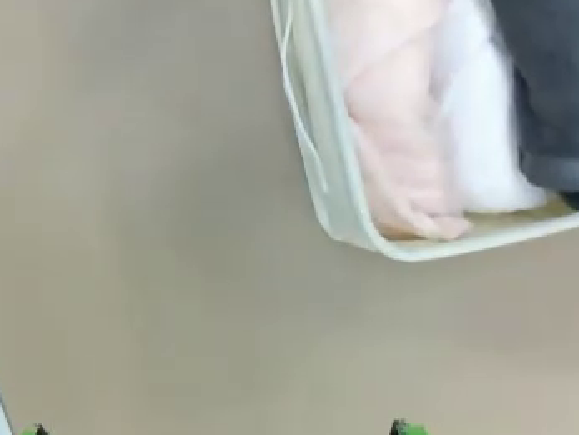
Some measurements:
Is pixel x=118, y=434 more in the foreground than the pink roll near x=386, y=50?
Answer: No
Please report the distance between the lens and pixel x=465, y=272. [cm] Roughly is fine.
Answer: Approx. 46 cm
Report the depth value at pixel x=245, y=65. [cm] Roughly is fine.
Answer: Approx. 43 cm
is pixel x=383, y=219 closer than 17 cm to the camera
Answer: No
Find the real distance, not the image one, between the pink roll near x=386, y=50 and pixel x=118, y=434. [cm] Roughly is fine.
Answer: Approx. 35 cm
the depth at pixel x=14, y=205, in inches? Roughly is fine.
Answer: Approx. 17 in
